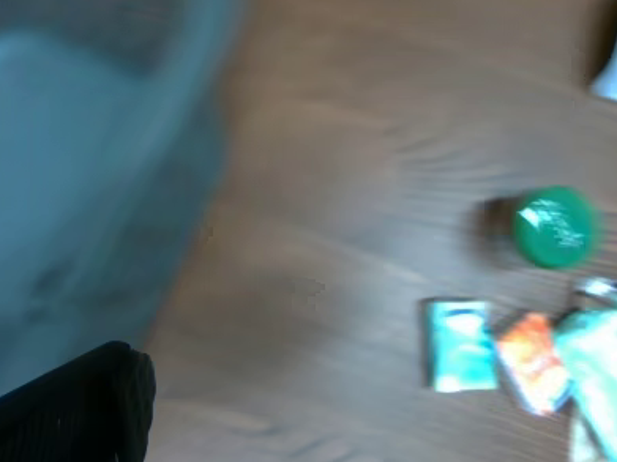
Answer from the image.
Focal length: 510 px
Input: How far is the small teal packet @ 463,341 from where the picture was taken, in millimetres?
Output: 429
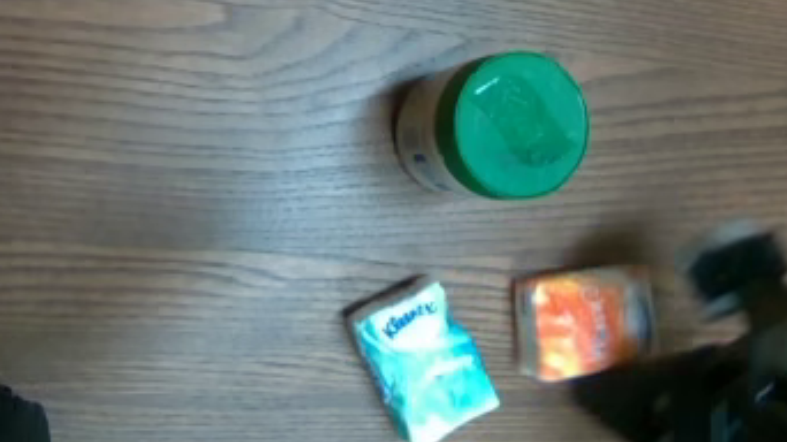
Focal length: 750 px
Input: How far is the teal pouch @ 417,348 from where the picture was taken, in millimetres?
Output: 369
